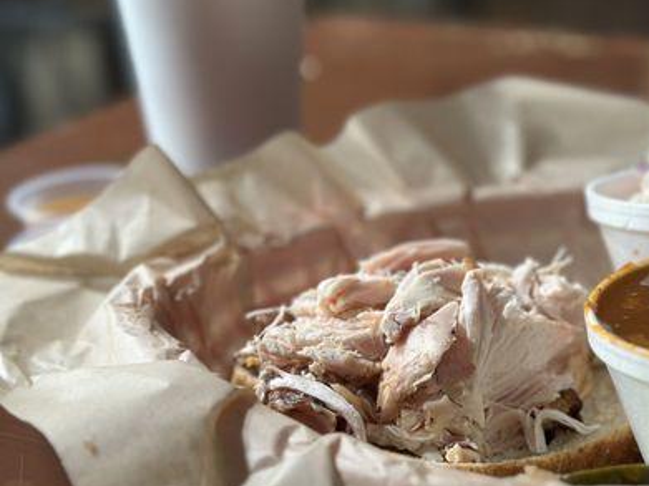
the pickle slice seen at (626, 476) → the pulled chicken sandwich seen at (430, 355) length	7.3 cm.
